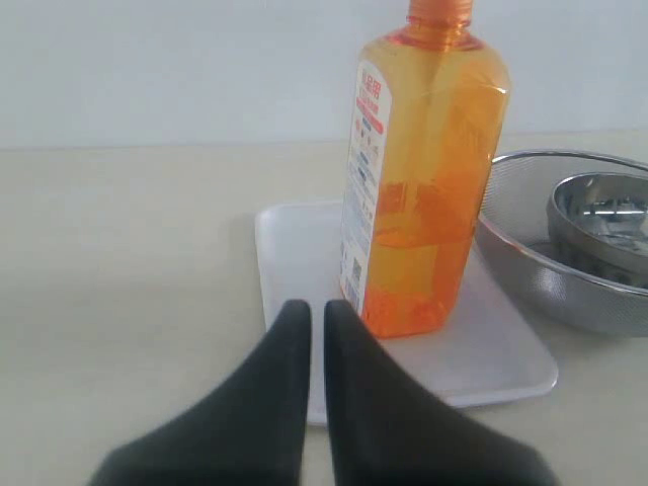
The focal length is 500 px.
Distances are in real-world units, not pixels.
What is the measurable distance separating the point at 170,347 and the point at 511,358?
24.9 cm

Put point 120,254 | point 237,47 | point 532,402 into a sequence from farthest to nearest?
point 237,47, point 120,254, point 532,402

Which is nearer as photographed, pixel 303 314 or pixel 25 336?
pixel 303 314

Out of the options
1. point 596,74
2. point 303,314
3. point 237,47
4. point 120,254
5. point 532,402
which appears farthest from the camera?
point 596,74

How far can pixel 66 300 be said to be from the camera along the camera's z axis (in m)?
0.41

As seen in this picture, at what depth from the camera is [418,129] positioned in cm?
28.6

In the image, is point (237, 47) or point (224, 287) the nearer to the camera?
point (224, 287)

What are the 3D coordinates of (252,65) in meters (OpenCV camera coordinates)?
(-0.085, -0.191, 0.614)

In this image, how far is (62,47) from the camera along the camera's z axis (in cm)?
57.4

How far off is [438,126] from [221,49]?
1.296 feet

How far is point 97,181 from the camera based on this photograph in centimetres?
58.0

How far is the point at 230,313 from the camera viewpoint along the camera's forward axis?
15.70 inches

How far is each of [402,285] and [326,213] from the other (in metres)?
0.20

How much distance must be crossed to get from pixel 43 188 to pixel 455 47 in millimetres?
483

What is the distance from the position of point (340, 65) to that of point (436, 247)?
0.37m

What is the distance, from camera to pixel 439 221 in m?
0.32

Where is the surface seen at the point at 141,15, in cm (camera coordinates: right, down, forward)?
(-20.3, -23.0, 56.5)

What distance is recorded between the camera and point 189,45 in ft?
1.94

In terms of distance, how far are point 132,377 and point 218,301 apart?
3.55 inches

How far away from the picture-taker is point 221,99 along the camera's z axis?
2.079 feet

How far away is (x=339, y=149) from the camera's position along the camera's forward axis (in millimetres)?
681

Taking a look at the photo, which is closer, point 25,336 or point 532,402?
point 532,402

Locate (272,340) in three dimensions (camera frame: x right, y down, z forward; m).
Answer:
(-0.009, 0.022, 0.092)
